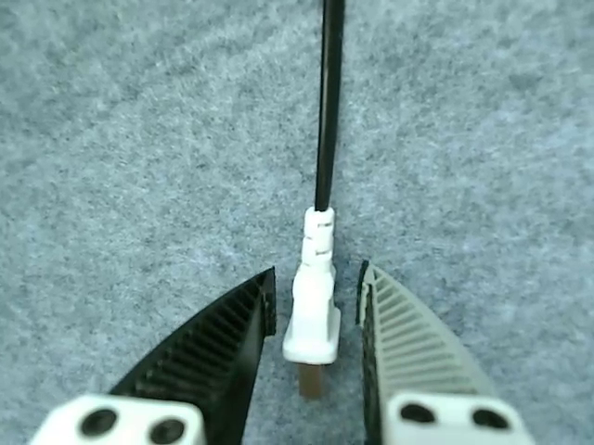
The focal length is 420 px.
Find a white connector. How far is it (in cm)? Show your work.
Position in the image: (310, 342)
Endpoints: (308, 363), (324, 211)
Size in the image = √((324 − 308)² + (363 − 211)²) = 153 px
Real size ≈ 5.1 cm
Distance from the camera = focal length × real size ÷ size in the image = 420 × 5.1 ÷ 153 = 14.0 cm
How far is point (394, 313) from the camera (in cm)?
11.0
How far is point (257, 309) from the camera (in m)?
0.122
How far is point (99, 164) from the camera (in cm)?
15.8
